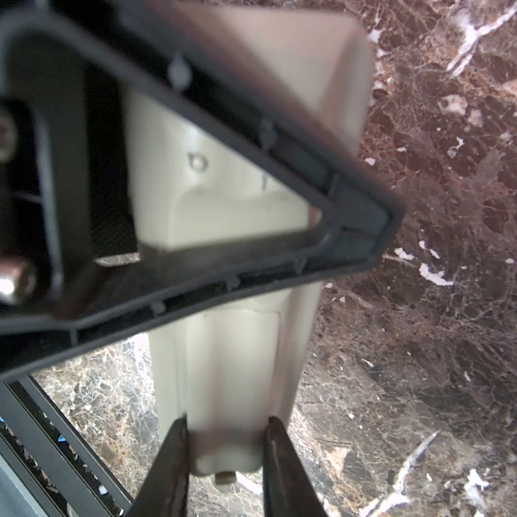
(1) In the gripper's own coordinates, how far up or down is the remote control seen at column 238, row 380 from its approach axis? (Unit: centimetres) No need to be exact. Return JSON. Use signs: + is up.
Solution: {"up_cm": 3}
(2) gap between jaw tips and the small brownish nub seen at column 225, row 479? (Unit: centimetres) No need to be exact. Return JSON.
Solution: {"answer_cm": 1}
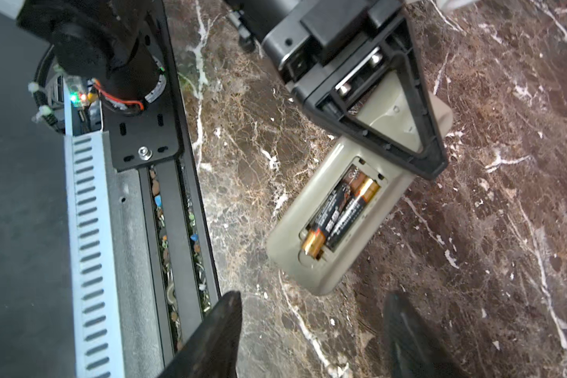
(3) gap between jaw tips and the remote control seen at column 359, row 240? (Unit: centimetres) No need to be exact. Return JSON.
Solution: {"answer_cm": 7}
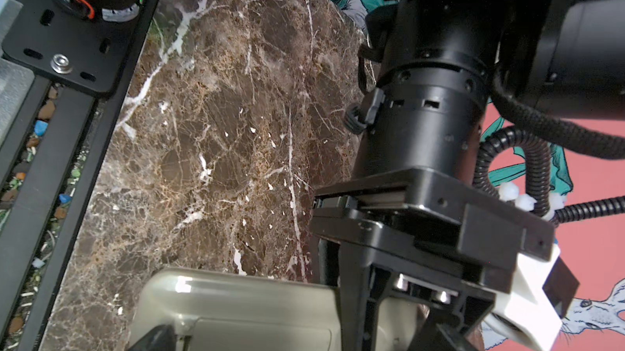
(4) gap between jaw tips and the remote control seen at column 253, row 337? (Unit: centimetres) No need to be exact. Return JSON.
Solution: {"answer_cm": 2}
